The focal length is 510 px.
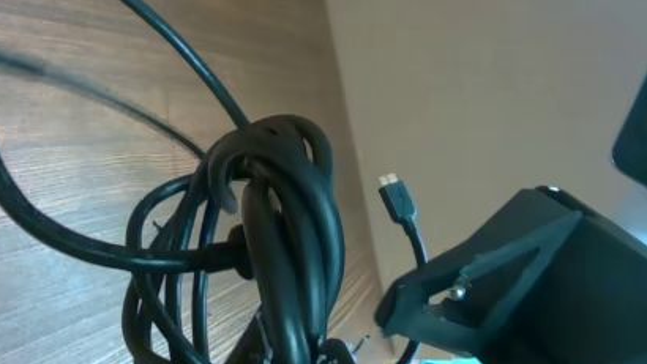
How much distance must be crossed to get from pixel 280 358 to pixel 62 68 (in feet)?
1.272

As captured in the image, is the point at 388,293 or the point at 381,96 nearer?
the point at 388,293

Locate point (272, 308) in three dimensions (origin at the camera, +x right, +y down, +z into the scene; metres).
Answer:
(-0.009, 0.023, 0.092)

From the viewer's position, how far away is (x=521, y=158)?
81.2 centimetres

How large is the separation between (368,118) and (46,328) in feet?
2.138

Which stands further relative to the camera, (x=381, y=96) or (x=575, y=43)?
(x=381, y=96)

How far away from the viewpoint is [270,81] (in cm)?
68.8

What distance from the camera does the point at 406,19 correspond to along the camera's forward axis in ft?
2.798

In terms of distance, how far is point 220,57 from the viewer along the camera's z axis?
59.0 centimetres

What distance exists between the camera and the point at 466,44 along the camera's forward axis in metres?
0.821

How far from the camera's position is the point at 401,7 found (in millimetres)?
854

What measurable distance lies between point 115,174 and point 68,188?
0.161ft

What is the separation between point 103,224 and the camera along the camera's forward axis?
0.409 meters

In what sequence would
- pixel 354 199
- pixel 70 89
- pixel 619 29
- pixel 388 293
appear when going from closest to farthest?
pixel 388 293
pixel 70 89
pixel 619 29
pixel 354 199

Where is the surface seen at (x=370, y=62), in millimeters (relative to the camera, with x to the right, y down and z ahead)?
(79, -207, 887)

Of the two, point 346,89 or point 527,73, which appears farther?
point 346,89

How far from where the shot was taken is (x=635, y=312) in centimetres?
15.6

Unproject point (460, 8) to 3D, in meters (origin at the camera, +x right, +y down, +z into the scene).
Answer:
(0.214, -0.274, 0.817)

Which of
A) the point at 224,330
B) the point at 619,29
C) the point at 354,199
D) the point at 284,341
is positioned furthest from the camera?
the point at 354,199

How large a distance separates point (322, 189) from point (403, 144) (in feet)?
2.587

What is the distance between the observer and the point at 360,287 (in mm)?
855

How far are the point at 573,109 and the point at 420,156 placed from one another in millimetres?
238
